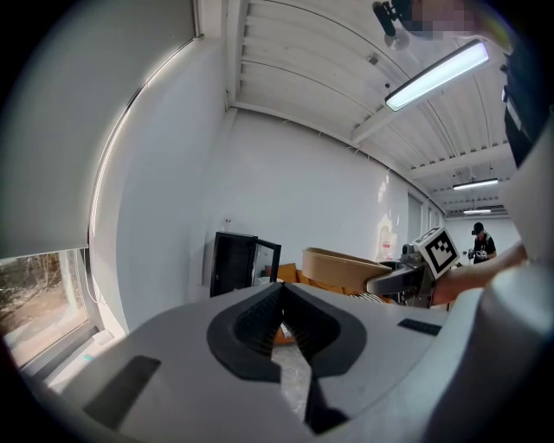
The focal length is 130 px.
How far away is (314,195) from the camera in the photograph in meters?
1.75

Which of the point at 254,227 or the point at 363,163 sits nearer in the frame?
the point at 254,227

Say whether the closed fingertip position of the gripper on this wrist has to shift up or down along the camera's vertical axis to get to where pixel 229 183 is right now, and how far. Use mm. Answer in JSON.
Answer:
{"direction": "up", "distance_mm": 493}

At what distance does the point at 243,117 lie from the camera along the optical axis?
5.008 feet

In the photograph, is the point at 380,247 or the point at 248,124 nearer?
the point at 248,124

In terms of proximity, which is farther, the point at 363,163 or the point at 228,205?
the point at 363,163

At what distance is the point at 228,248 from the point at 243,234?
0.24 m

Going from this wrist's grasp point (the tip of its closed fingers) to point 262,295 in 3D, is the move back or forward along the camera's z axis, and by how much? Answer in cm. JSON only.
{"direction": "back", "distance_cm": 2.7}

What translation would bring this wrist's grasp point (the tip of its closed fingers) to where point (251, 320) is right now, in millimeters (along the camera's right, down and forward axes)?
(-24, 4, -47)

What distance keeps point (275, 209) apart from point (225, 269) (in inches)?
36.00

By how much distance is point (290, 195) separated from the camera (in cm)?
165.7

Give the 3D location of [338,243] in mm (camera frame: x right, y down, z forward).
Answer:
(885, 343, 1825)

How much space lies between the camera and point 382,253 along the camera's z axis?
6.533 feet

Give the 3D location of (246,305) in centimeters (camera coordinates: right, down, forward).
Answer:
(-1.9, 5.0, 6.7)

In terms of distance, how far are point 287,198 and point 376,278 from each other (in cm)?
152.7

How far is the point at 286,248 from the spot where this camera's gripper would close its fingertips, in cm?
154.0

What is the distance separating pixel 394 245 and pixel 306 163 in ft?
6.74

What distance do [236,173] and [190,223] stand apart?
78.8cm

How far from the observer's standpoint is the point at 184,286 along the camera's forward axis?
44.24 inches

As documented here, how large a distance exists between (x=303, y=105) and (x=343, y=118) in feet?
2.10

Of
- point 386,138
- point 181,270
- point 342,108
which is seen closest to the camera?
point 181,270

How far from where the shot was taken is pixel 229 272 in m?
1.35

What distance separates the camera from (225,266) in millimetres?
1339

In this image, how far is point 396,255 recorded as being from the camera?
2.25 m

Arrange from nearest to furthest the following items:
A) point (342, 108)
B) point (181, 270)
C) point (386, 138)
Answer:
point (181, 270) → point (342, 108) → point (386, 138)

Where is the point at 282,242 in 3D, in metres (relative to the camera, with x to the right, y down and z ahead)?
(0.041, 0.277, 1.610)

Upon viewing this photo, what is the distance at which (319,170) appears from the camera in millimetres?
1787
